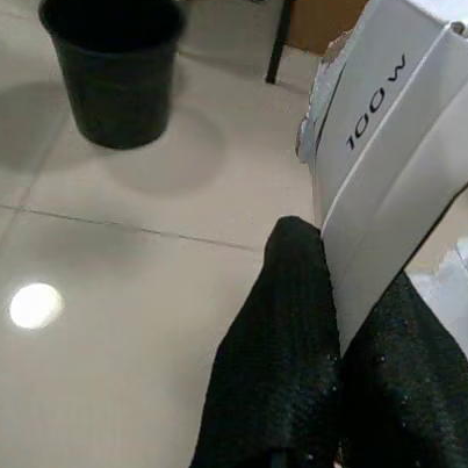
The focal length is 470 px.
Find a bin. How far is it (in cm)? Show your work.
Location: (117, 56)
Opposite edges: (62, 78), (177, 39)
Size in pixels = sqrt((177 - 62)^2 + (78 - 39)^2) = 121 px
Real size: about 22.6 cm
Distance from the camera = focal length * real size / size in pixels = 470 * 22.6 / 121 = 87.8 cm
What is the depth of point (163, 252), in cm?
86.8
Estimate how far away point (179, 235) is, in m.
0.89
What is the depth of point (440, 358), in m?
0.06
